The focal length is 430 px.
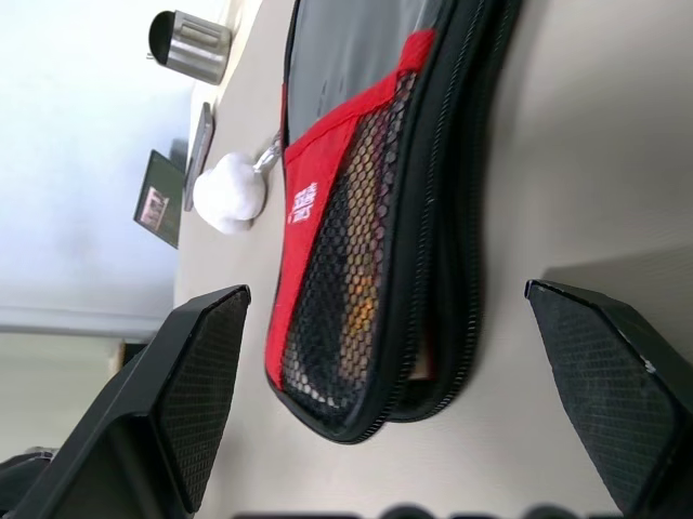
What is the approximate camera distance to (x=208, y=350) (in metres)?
0.076

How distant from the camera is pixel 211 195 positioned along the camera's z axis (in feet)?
1.066

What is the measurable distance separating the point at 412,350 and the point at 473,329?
2.2 cm

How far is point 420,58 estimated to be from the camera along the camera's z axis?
112 millimetres

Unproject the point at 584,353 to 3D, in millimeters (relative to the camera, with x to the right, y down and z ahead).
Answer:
(45, 17, 79)

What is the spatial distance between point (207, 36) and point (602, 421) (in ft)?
2.026

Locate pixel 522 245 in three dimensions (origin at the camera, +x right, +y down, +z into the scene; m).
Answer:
(0.047, -0.004, 0.111)

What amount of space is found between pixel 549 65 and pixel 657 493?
9.9cm

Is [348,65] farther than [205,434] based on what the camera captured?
Yes

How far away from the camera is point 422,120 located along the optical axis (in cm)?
10.9

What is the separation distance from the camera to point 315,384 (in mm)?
140

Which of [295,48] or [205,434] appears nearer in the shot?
[205,434]

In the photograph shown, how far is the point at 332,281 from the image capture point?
0.143 metres

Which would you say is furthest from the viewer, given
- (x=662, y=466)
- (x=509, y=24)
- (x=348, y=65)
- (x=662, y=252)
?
(x=348, y=65)

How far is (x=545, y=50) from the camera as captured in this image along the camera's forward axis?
0.113 m

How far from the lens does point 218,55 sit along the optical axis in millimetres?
567

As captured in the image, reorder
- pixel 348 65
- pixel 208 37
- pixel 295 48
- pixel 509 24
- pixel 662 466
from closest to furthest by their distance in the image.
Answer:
pixel 662 466, pixel 509 24, pixel 348 65, pixel 295 48, pixel 208 37

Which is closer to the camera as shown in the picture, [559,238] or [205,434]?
[205,434]

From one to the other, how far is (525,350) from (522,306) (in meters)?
0.011

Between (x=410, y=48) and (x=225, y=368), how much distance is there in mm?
95

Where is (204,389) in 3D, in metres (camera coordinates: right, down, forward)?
(-0.024, 0.023, 0.074)

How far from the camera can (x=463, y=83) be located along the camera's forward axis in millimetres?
114

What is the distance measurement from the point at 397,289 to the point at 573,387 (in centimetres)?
4.4
